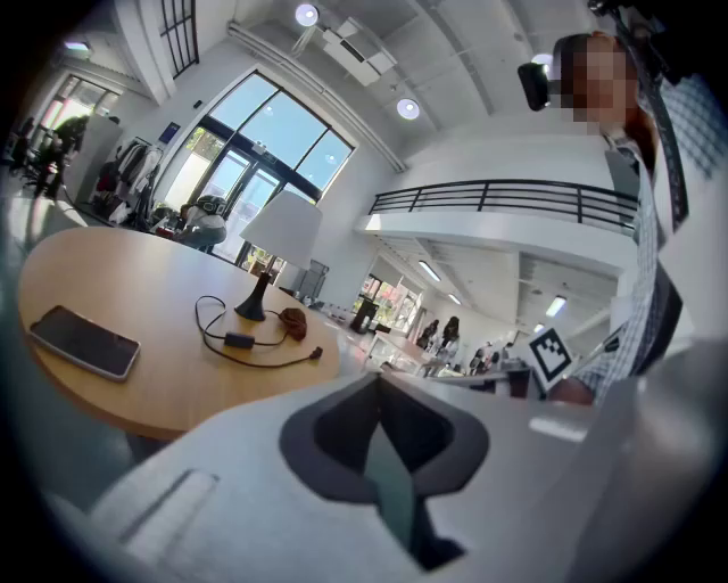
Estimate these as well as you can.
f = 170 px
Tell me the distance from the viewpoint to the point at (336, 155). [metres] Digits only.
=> 3.74
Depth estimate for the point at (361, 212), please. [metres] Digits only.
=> 4.39
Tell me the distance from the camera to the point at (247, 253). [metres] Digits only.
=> 3.22
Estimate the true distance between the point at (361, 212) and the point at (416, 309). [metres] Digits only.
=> 4.42
